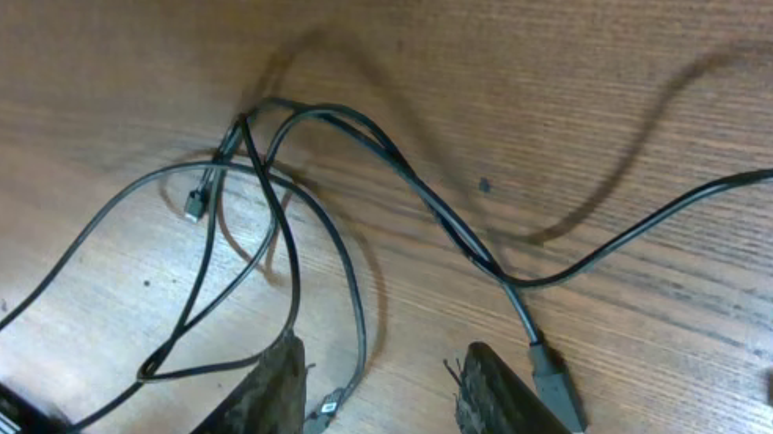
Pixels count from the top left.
Q: How far do I need to slide sideways to line up with the small plug located at (552, 376)?
A: 64 millimeters to the right
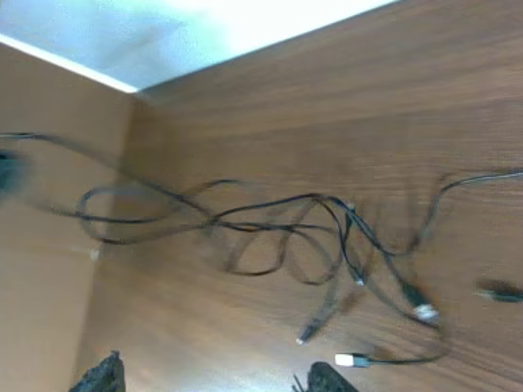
Q: How far do I need to slide sideways to line up with the small plug located at (345, 358)?
A: 141 millimeters to the right
